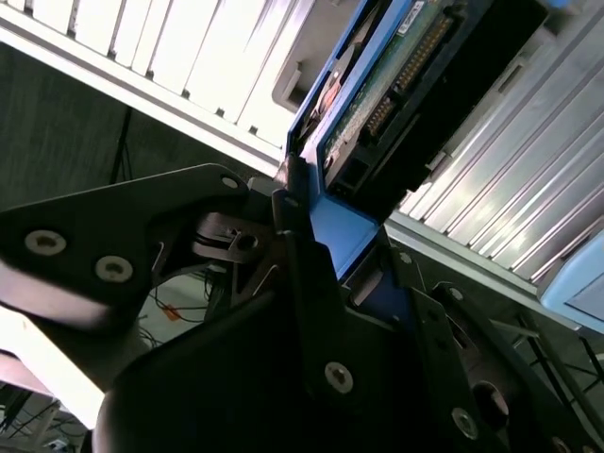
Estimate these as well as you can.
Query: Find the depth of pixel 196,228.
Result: Roughly 4.0 inches.
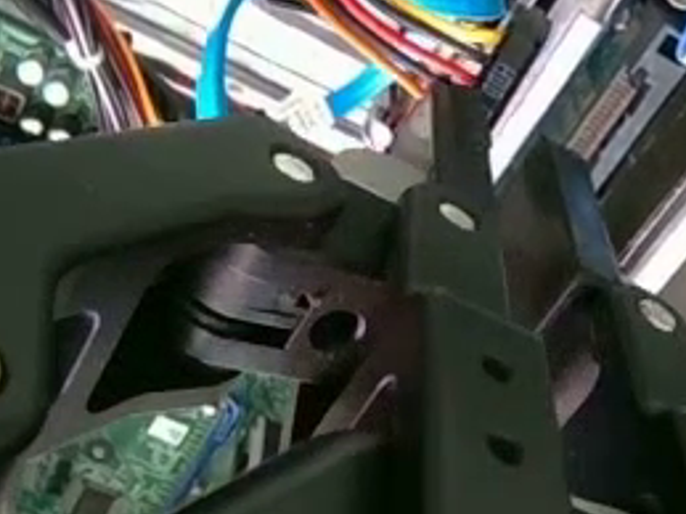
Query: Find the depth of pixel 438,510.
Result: Roughly 2.9 inches.
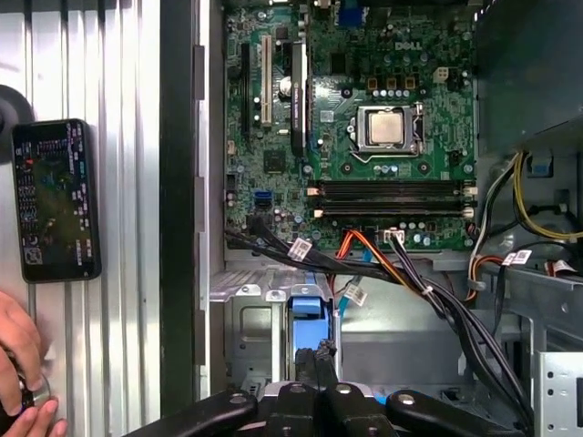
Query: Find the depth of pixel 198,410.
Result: Roughly 4.0 inches.
